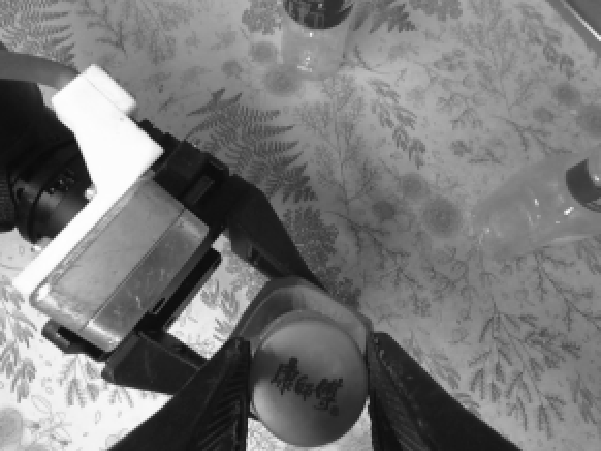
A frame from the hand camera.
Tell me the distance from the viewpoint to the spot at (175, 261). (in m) 0.099 m
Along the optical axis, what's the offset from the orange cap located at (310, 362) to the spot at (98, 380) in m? 0.212 m
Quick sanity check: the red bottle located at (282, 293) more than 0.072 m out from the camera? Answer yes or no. yes
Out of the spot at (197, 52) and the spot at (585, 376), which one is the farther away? the spot at (197, 52)
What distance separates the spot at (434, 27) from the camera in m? 0.406 m
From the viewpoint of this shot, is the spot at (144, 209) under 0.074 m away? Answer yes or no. no
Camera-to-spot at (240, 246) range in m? 0.180 m
